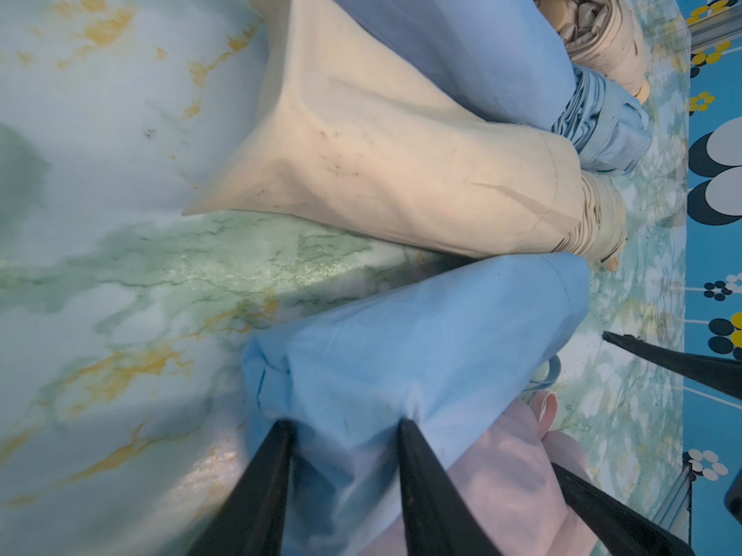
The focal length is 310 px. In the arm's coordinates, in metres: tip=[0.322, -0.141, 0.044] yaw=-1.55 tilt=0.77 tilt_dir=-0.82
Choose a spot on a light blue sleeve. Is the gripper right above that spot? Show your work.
Light blue sleeve: pixel (433, 352)
Where the gripper would land: (337, 438)
Error right in the image ≈ 0.028 m
Error up in the image ≈ 0.023 m
Image right, in the arm's axes = (cos(yaw), sin(yaw)) = (cos(-1.55), sin(-1.55)) = (0.021, -1.000)
Image up, in the arm's axes = (-sin(yaw), cos(yaw)) = (1.000, 0.021)
Move = error right · image right + error up · image up = 0.028 · (0.021, -1.000) + 0.023 · (1.000, 0.021) = (0.024, -0.028) m
Goal = tip + move = (0.322, -0.141) + (0.024, -0.028) = (0.346, -0.169) m
Length of the move = √(0.024² + (-0.028)²) = 0.037 m
Lined up (within 0.02 m)? 0.037 ≥ 0.02, so no
